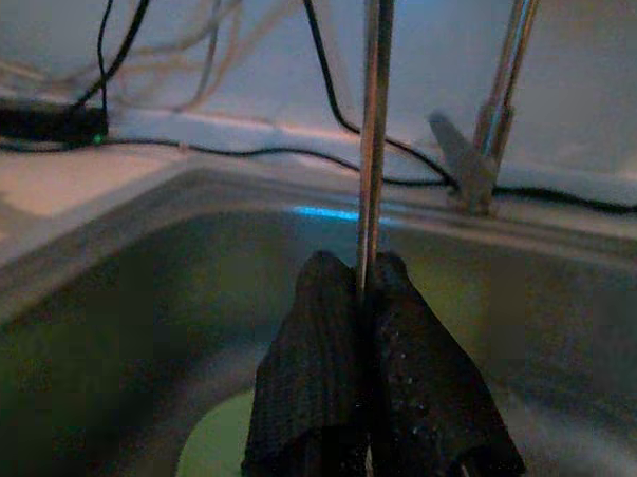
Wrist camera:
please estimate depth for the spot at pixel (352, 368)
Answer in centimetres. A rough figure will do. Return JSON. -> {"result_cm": 6}
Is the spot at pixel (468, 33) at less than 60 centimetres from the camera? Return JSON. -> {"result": true}
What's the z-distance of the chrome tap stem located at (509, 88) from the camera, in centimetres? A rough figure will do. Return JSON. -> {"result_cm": 33}
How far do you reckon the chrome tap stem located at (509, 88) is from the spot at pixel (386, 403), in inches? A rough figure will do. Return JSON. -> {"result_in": 13}
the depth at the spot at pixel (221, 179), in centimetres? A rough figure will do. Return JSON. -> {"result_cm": 39}
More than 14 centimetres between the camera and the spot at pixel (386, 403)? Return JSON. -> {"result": false}
